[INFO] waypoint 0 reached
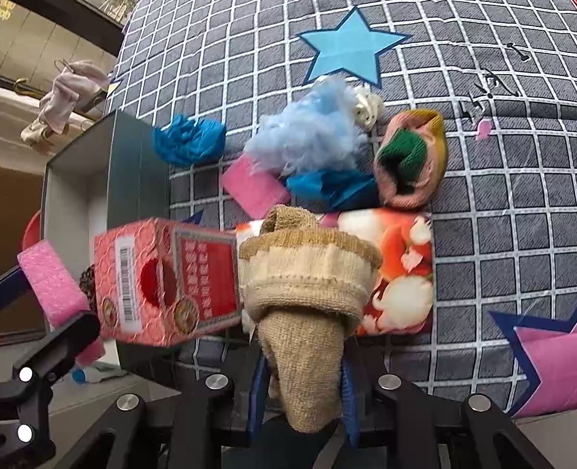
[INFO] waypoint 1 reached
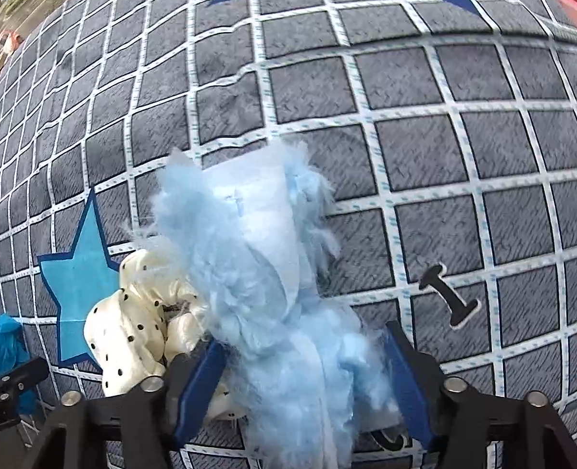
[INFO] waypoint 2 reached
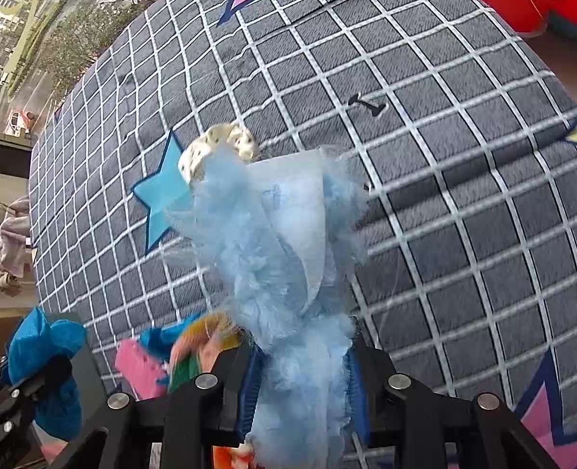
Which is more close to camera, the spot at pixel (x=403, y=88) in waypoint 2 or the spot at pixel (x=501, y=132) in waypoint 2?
The spot at pixel (x=501, y=132) in waypoint 2

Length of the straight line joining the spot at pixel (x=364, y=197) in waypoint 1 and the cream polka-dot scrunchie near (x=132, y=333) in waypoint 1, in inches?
4.1 inches

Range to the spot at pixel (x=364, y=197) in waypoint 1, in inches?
4.7 inches

